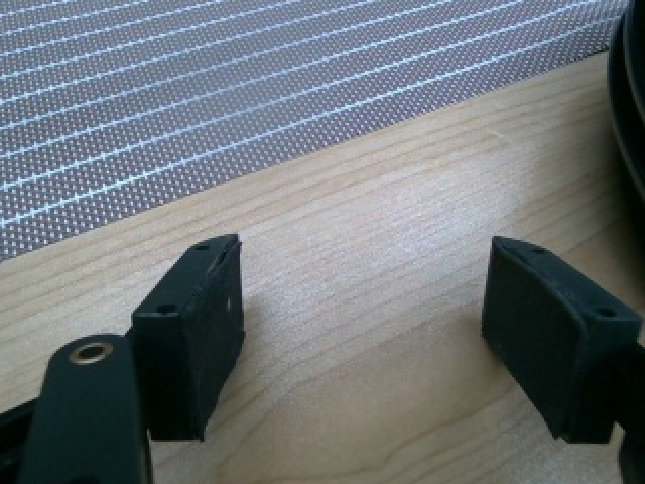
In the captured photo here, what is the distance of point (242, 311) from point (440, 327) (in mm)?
48

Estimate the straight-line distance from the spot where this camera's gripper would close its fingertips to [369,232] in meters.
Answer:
0.012

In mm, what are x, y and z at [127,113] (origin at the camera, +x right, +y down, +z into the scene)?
(-63, -41, 141)

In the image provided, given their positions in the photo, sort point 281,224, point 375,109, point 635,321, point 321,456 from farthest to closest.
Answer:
1. point 375,109
2. point 281,224
3. point 321,456
4. point 635,321

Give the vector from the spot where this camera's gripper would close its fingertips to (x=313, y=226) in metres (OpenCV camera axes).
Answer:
(-0.012, -0.012, 0.007)

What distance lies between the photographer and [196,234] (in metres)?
0.119

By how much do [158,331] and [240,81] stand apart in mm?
109

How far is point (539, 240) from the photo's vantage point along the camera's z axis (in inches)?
4.68

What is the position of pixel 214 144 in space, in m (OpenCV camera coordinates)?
(-0.033, -0.030, 0.135)

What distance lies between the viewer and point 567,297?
6.8cm

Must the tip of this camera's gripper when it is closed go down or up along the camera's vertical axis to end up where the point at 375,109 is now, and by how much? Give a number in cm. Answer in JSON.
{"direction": "up", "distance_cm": 5.1}

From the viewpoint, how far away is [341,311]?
108mm

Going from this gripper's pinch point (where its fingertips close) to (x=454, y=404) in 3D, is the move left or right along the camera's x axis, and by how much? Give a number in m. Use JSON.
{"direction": "right", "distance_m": 0.020}

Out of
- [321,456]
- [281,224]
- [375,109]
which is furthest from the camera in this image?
[375,109]

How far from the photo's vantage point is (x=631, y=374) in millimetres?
63

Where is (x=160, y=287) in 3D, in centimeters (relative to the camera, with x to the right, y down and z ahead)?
(-2.7, 0.7, 7.2)

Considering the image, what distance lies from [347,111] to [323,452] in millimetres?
101

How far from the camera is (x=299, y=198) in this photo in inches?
4.93

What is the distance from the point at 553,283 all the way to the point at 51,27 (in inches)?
7.48

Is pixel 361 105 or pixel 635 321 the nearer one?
pixel 635 321

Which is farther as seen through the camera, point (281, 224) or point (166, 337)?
point (281, 224)

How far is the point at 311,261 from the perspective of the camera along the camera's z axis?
11.5 cm

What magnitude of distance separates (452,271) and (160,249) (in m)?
0.077

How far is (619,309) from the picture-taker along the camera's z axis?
6.3 cm

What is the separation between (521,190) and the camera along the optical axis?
127 mm

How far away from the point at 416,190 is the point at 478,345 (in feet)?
0.154
